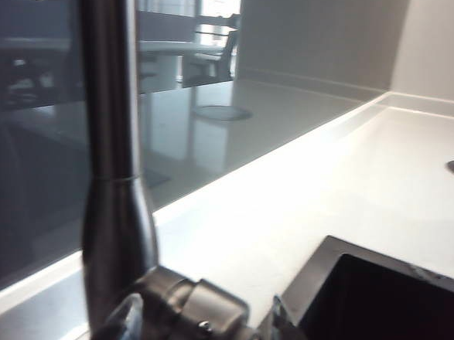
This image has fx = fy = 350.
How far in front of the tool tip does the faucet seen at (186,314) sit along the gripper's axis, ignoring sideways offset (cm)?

~4.2 centimetres

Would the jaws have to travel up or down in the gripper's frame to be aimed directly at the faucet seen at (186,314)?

Down

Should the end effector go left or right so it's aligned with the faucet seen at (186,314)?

Left

